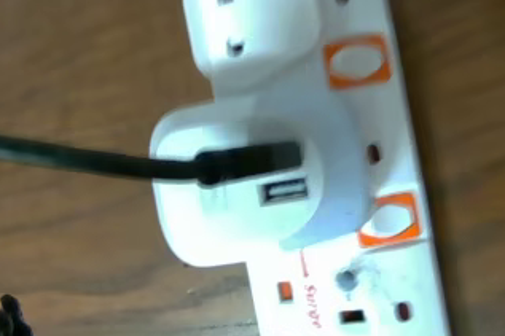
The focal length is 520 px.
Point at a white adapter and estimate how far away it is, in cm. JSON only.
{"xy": [322, 223], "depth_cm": 14.6}
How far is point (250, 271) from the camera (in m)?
0.187
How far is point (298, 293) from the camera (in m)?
0.182
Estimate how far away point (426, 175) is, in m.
0.192
